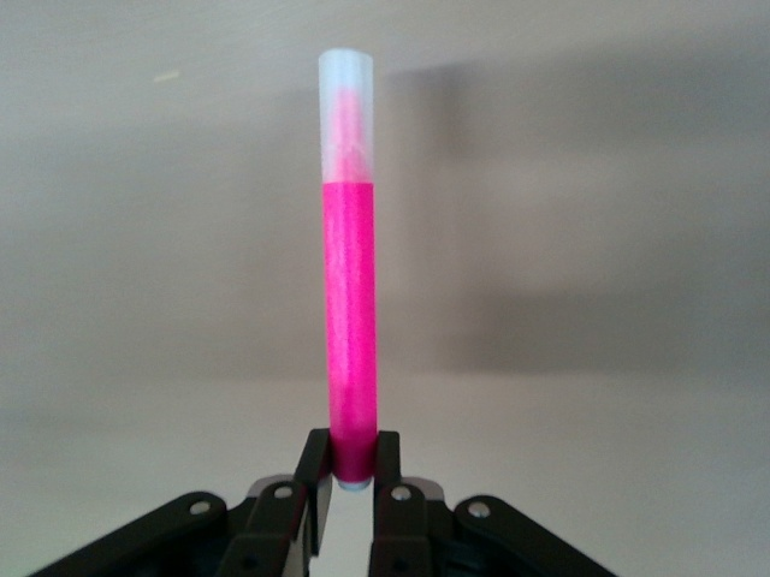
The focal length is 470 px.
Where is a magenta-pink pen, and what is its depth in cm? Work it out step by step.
Location: (345, 69)
Endpoints: (345, 49), (351, 489)
Size in the image = sqrt((351 - 345)^2 + (489 - 49)^2) = 440 px
Actual size ≈ 12.9 cm
Depth = focal length * actual size / size in the image = 470 * 12.9 / 440 = 13.8 cm
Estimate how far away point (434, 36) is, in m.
0.168
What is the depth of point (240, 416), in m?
0.270
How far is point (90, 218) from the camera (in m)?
0.226
